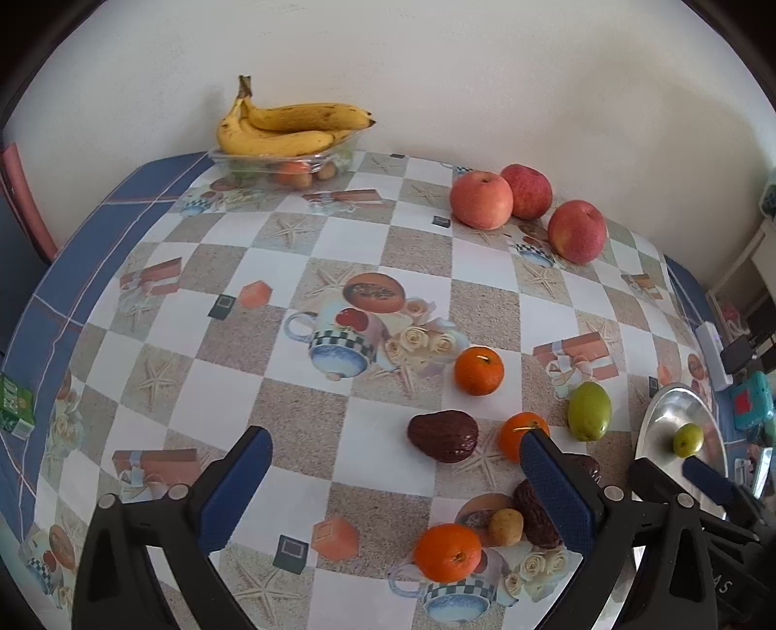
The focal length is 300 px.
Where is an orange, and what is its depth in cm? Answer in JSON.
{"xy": [478, 366], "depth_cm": 19.2}
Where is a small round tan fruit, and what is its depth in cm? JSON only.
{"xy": [505, 528], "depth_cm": 14.6}
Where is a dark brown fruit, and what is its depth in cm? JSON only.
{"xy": [445, 436], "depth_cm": 16.8}
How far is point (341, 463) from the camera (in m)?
0.176
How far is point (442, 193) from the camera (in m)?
0.343
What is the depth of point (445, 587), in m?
0.140
